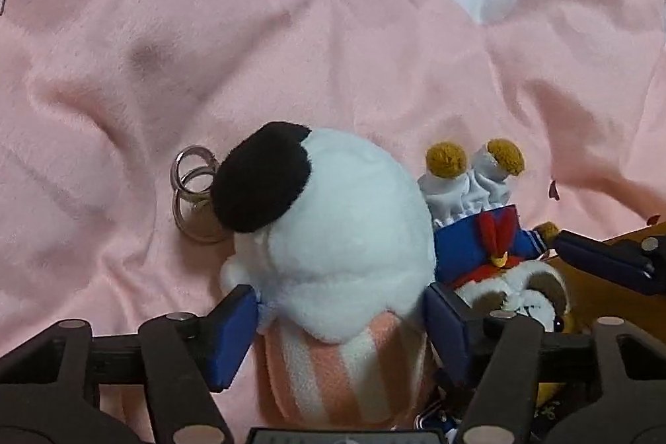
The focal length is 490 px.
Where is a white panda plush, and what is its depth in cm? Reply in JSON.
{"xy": [330, 223], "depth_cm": 14.0}
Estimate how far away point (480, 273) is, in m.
0.199
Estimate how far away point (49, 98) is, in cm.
12.8
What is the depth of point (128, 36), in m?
0.141
